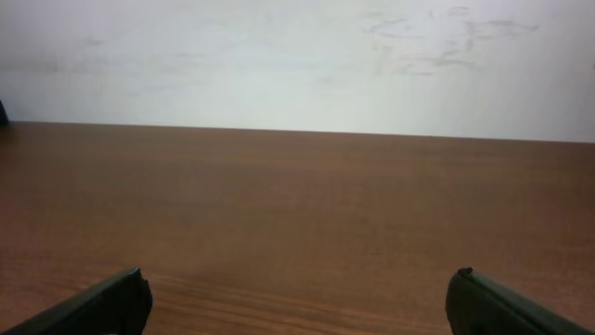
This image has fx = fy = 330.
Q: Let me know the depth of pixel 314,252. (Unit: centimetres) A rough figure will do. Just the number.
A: 35
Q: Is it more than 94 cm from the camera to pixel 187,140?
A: nope
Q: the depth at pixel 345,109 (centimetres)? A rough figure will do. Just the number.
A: 61
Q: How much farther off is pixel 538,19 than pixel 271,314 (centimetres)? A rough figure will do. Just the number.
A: 19
